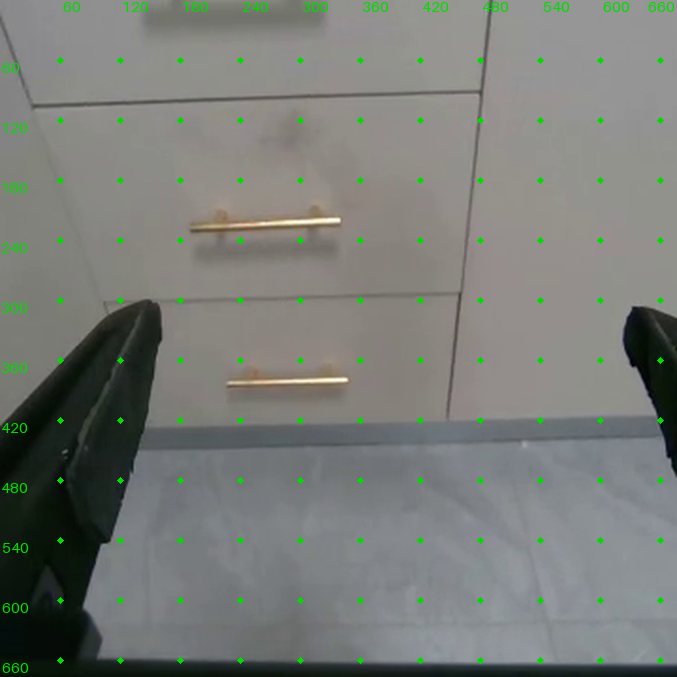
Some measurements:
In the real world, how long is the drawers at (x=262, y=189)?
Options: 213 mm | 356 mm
356 mm
